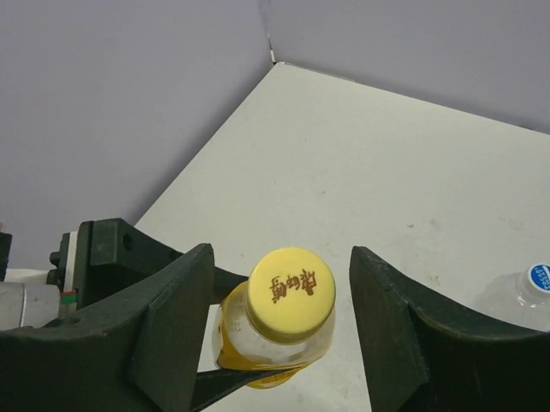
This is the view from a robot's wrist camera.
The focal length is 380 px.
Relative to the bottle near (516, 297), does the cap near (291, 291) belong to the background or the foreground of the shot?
the foreground
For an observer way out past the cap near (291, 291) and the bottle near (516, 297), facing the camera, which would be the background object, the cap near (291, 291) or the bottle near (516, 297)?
the cap
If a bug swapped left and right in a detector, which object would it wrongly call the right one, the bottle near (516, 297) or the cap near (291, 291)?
the cap
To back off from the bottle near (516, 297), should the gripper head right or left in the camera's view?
left
